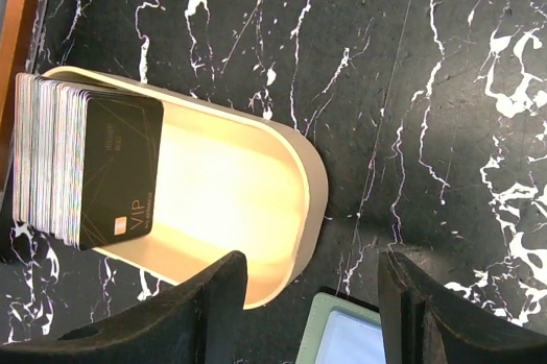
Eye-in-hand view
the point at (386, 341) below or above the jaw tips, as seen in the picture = below
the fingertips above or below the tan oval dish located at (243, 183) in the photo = below
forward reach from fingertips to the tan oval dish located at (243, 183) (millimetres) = 94
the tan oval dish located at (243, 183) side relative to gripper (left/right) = left
